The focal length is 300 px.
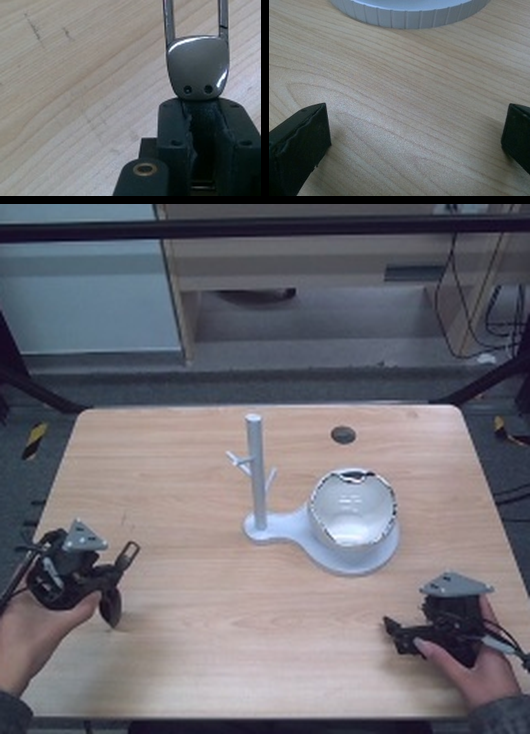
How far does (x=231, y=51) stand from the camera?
0.678 feet

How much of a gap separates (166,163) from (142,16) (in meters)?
0.172

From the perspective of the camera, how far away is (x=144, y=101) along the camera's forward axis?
0.209 m

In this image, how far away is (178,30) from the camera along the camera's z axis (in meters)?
0.221

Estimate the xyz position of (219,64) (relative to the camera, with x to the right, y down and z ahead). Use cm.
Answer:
(3.2, -1.2, 10.3)

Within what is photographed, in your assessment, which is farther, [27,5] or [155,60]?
[27,5]

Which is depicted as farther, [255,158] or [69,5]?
[69,5]

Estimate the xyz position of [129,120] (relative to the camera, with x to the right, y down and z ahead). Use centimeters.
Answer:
(0.0, 1.6, 20.7)

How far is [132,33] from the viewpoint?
0.228 meters

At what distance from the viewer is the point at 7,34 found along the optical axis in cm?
25.1

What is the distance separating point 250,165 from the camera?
75mm

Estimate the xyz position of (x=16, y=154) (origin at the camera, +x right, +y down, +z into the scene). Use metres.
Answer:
(-0.078, 0.040, 0.216)

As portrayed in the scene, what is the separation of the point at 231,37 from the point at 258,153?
154mm

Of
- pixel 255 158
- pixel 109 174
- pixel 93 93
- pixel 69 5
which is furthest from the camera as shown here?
pixel 69 5

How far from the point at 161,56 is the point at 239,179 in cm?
15.0

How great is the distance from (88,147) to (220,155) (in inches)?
5.18

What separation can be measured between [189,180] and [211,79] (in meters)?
0.041

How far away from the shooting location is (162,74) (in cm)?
21.2

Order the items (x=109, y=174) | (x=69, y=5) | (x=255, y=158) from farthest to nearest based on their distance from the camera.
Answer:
(x=69, y=5) > (x=109, y=174) > (x=255, y=158)

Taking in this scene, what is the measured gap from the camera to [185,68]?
107 millimetres

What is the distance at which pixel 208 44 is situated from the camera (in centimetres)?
10.2

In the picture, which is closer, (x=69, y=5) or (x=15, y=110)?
(x=15, y=110)

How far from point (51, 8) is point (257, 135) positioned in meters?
0.214
